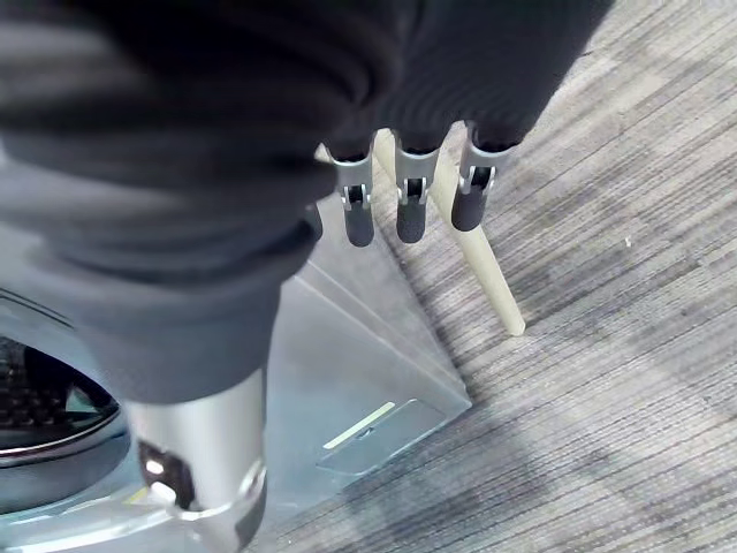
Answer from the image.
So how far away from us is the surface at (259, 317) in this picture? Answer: About 7.0 cm.
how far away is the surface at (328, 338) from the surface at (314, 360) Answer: About 2.6 cm.
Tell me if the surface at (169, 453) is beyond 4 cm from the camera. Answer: Yes.
